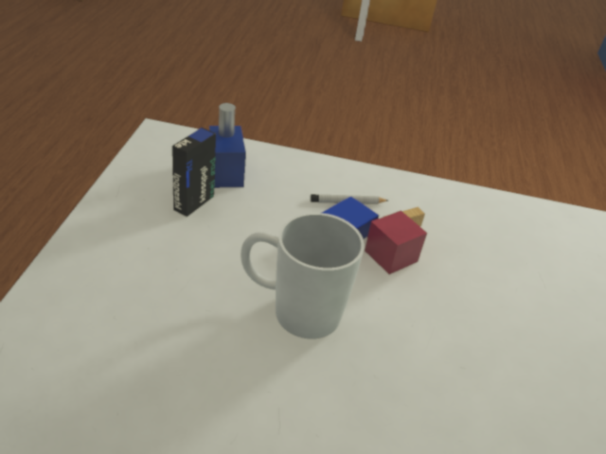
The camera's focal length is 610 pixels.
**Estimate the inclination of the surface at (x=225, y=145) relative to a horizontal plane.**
0°

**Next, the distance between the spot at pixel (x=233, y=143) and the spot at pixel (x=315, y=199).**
127 millimetres

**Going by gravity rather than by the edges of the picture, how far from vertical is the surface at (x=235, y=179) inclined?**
0°

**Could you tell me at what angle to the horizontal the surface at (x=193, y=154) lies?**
89°

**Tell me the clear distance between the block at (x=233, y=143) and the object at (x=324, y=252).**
181 millimetres

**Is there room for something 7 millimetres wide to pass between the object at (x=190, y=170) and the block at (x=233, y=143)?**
yes

